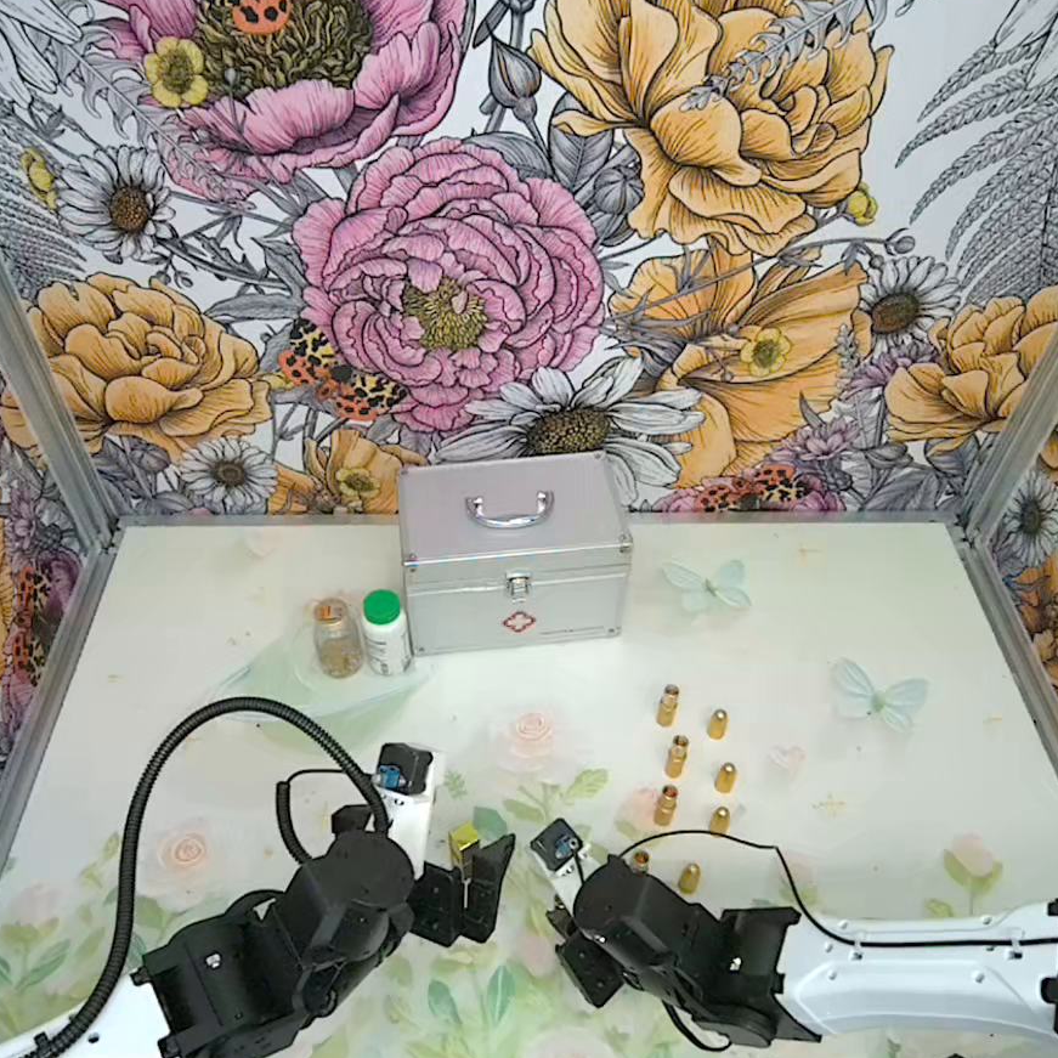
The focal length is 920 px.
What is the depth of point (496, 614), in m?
1.054
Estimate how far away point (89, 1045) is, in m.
0.506
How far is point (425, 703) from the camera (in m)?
1.066
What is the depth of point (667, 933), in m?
0.642
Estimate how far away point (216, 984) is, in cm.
54.5
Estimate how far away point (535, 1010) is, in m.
0.851
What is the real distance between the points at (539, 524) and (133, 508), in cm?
60.3
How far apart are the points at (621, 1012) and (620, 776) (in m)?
0.244
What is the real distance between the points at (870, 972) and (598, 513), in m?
0.589
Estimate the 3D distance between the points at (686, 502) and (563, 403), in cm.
24.6
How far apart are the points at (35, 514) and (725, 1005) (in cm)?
95.8
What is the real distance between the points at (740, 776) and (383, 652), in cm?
41.0
